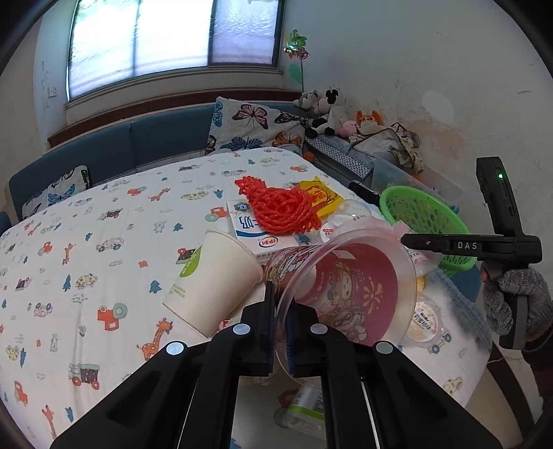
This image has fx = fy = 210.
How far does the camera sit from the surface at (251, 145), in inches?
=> approximately 43.3 inches
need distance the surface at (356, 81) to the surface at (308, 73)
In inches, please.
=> approximately 20.8 inches
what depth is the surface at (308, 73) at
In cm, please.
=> approximately 136.2 centimeters
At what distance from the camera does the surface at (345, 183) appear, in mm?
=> approximately 1096 millimeters
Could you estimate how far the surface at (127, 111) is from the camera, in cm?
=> approximately 97.9 centimeters
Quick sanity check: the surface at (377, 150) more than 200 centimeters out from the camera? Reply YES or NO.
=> NO
